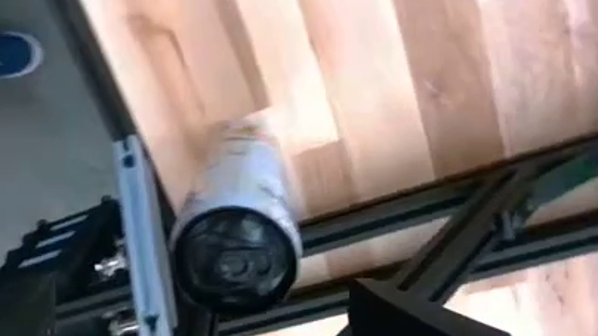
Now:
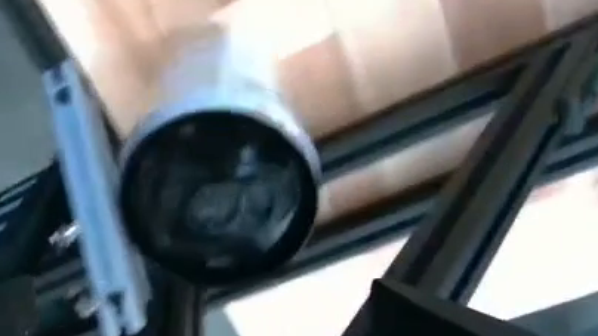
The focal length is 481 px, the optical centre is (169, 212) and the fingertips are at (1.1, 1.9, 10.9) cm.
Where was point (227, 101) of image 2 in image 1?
[247, 200]
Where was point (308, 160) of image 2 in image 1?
[293, 243]
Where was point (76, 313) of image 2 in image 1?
[109, 332]
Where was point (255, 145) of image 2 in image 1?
[262, 229]
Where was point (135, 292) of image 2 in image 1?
[166, 318]
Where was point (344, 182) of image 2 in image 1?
[340, 253]
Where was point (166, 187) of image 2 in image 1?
[203, 246]
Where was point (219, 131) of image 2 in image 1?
[241, 217]
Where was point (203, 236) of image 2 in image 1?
[223, 281]
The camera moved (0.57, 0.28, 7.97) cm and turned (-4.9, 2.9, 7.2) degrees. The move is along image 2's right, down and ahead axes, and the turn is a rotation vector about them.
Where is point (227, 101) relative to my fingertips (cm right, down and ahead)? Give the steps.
In image 1: (247, 200)
Lens distortion: small
With the camera's turn undone = (247, 200) rotated by (4.9, -2.9, -7.2) degrees = (218, 151)
Disparity in y = 151 - 101 = 50 px
Pixels from centre = 151 - 212 = -61 px
Depth = (focal length · move down - pixels from centre · move ahead) / disparity = (481 · 0.28 - (-61) · 7.97) / 50 = (134.68 - (-486.17)) / 50 = 620.85 / 50 = 12.4 cm
Right of the camera = (x - centre x) · depth / focal length = (227 - 169) · 12.4 / 481 = 1.5 cm
Down from the camera = (y - centre y) · depth / focal length = (101 - 212) · 12.4 / 481 = -2.9 cm
Offset = (right, down, depth) - fingertips = (1.5, -2.9, 12.4) - (1.1, 1.9, 10.9) = (0.4, -4.8, 1.5) cm
If I closed now, would that point be between the fingertips? no
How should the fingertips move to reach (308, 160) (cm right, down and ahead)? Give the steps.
In image 1: (293, 243)
Lens distortion: small
With the camera's turn undone = (293, 243) rotated by (4.9, -2.9, -7.2) degrees = (268, 188)
Disparity in x = 268 - 308 = -40 px
Pixels from centre = 268 - 169 = 99 px
Depth = (focal length · move right - pixels from centre · move ahead) / disparity = (481 · 0.57 - 99 · 7.97) / (-40) = (274.17 - 789.03) / (-40) = -514.86 / (-40) = 12.9 cm
Right of the camera = (x - centre x) · depth / focal length = (308 - 169) · 12.9 / 481 = 3.7 cm
Down from the camera = (y - centre y) · depth / focal length = (160 - 212) · 12.9 / 481 = -1.4 cm
Offset = (right, down, depth) - fingertips = (3.7, -1.4, 12.9) - (1.1, 1.9, 10.9) = (2.6, -3.3, 2.0) cm
If I closed now, would that point be between the fingertips? no
